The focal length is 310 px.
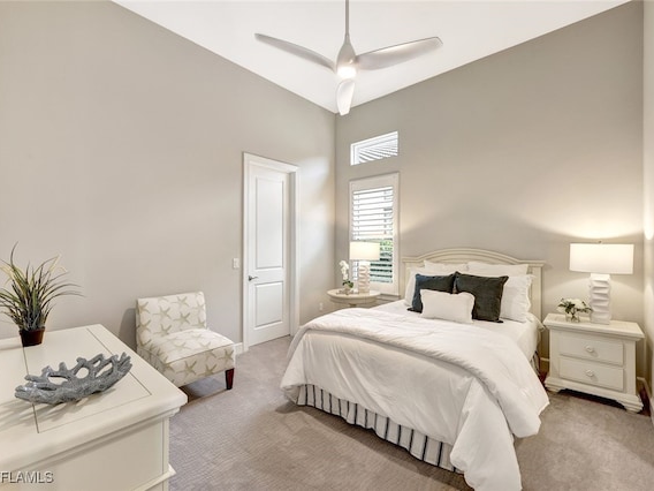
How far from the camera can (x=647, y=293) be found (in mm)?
2571

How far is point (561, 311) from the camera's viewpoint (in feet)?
9.98

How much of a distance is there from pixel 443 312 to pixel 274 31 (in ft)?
10.6

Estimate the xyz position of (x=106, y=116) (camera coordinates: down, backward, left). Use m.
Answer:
(-1.17, -2.97, 2.00)

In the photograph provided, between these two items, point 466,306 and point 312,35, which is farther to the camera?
point 312,35

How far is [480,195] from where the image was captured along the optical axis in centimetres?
367

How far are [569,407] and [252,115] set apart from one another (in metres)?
4.51

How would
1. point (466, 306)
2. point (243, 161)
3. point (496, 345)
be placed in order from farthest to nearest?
1. point (243, 161)
2. point (466, 306)
3. point (496, 345)

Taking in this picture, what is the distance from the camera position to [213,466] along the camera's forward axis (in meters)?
1.99

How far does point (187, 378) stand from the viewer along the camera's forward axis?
2697mm

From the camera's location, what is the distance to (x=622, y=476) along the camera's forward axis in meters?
1.76

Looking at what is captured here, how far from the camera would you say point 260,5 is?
289 cm

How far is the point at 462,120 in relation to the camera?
3.84 meters

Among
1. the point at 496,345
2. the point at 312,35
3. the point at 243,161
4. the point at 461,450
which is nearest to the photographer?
the point at 461,450

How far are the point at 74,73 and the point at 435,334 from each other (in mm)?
3653

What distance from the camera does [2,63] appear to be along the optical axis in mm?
2486

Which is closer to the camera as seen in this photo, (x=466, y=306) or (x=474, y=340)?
(x=474, y=340)

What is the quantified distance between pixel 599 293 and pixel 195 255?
3.97 metres

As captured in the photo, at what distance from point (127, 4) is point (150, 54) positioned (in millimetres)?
414

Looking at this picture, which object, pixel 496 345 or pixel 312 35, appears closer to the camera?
pixel 496 345

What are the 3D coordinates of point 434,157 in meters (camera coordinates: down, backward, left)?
(-1.16, -4.07, -1.43)

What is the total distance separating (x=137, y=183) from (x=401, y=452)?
10.6 ft

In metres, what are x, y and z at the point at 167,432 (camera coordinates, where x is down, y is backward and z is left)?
(0.56, -0.96, 0.47)
